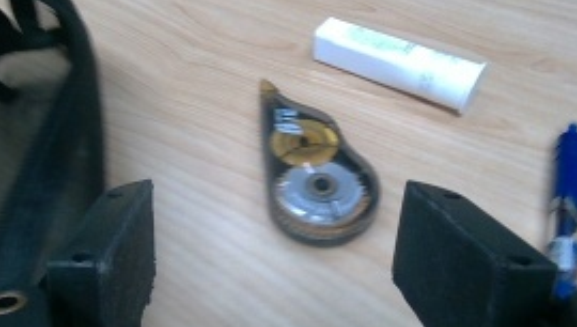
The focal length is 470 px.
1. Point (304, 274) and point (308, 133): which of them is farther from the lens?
Point (308, 133)
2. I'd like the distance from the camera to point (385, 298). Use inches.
~7.3 inches
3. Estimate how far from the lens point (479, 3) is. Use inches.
~13.0 inches
